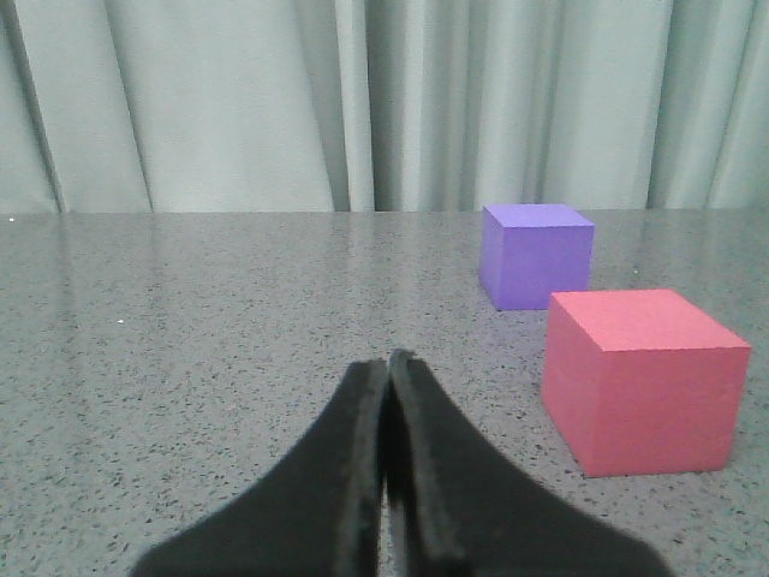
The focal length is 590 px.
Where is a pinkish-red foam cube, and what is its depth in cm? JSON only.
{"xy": [644, 373], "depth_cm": 23.1}
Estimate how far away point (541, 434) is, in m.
0.272
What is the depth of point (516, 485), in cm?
7.2
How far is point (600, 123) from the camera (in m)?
0.649
